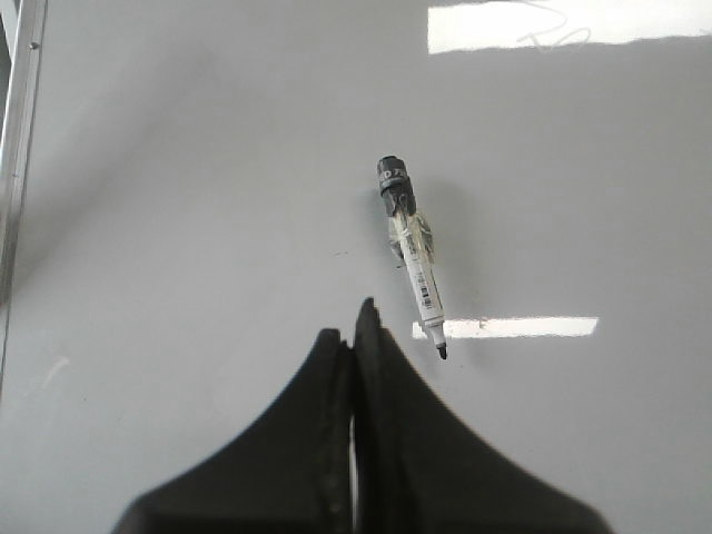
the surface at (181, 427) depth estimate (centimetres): 35.7
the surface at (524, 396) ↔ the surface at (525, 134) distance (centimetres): 18.1
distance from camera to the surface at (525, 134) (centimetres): 39.3
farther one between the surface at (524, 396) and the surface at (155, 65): surface at (155, 65)
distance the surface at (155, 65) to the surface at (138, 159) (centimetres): 7.7
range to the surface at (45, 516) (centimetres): 34.8
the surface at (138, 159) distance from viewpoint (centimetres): 40.2
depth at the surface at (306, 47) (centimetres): 41.8
